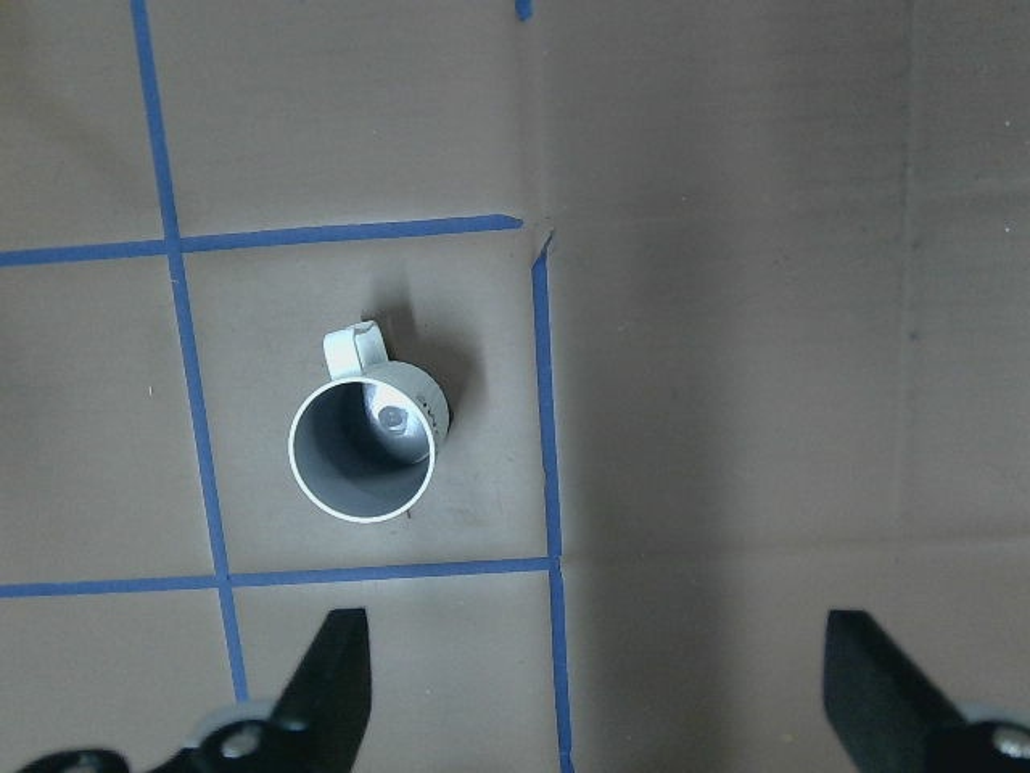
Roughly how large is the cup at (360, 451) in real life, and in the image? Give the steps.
Real size ~ 10.4 cm
Edges: (335, 516), (395, 361)
Apparent size = sqrt((395 - 335)**2 + (516 - 361)**2) = 166 px
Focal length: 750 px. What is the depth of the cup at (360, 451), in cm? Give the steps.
Distance = focal length * real size / apparent size = 750 * 10.4 / 166 = 47.0 cm
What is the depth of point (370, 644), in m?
0.54
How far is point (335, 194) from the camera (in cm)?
48.2
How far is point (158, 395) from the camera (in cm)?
51.0
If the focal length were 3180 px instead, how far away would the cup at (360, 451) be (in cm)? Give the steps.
Distance = focal length * real size / apparent size = 3180 * 10.4 / 166 = 199.2 cm
